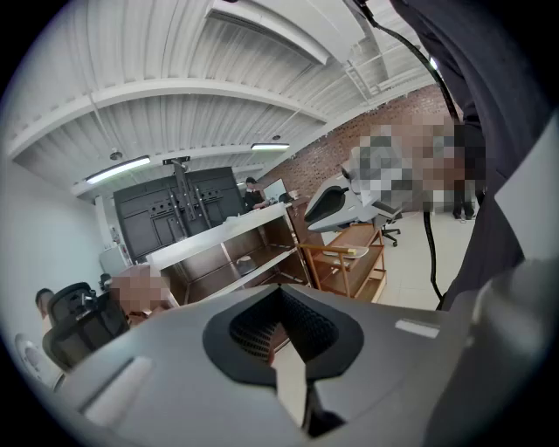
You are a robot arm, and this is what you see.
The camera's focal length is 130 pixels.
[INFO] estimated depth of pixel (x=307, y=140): 3805 millimetres
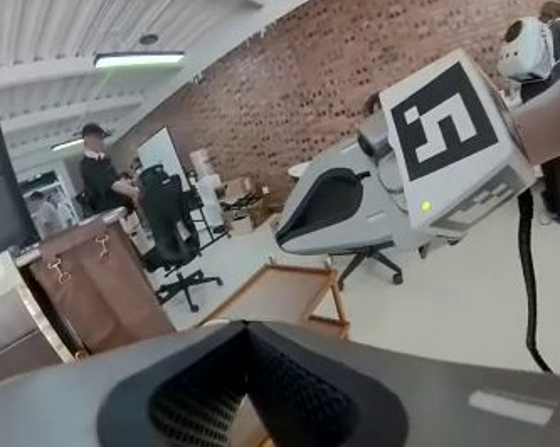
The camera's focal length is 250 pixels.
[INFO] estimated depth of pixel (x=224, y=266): 2877 millimetres
